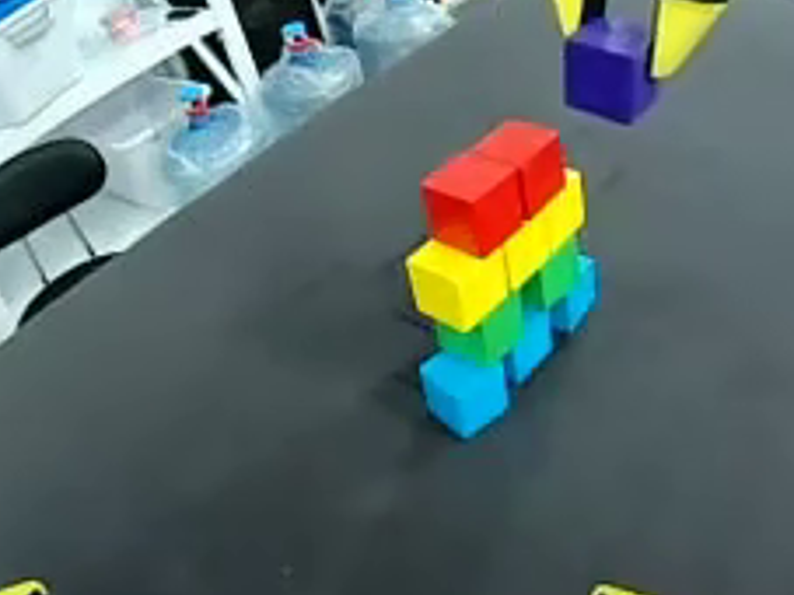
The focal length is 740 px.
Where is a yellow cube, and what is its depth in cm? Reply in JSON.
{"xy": [456, 285], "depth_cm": 30.4}
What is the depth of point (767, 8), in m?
0.607
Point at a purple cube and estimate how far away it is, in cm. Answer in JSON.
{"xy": [610, 57], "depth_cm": 24.8}
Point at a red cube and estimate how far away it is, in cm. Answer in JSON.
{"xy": [470, 197], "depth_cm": 29.1}
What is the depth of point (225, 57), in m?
1.851
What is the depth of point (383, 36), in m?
1.854
